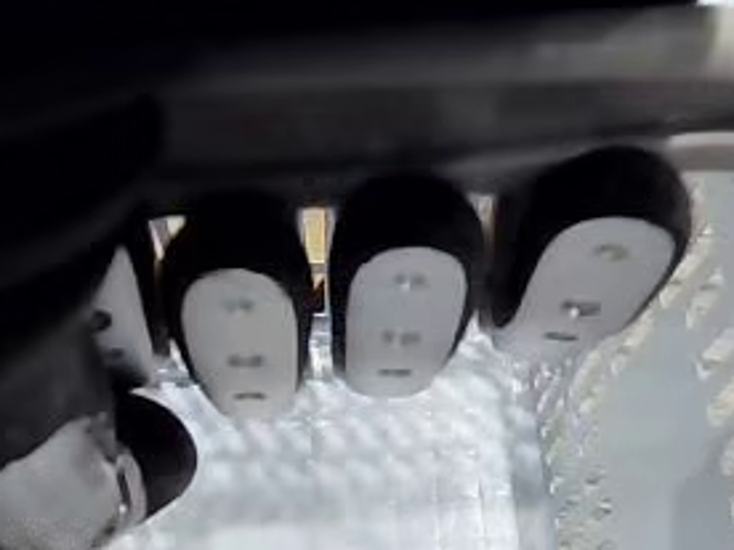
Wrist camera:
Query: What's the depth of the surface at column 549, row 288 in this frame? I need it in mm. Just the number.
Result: 87
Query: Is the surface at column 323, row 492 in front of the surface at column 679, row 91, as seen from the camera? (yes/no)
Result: no
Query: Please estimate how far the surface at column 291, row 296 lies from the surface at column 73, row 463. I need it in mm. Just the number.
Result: 28
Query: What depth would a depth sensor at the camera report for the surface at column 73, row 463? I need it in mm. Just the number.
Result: 77
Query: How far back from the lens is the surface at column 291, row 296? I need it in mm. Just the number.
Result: 82
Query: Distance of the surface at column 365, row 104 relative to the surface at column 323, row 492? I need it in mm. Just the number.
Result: 303
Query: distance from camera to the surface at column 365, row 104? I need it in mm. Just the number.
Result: 71
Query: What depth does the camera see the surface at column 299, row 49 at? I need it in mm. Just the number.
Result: 69
